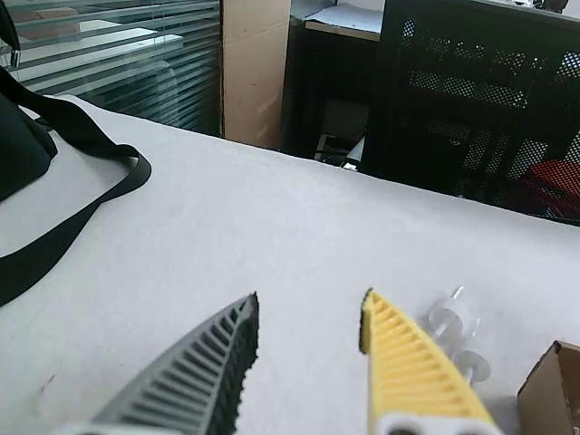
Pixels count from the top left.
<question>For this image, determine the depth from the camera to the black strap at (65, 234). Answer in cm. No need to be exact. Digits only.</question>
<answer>32</answer>
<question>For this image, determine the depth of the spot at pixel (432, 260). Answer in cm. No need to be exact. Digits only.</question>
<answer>36</answer>
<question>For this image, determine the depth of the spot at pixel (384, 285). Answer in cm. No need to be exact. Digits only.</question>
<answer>32</answer>
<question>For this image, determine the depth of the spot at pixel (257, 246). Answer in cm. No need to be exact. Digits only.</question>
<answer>34</answer>
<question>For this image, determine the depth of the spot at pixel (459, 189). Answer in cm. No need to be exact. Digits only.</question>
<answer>61</answer>
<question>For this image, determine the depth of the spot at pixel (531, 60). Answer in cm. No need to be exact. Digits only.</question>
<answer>45</answer>
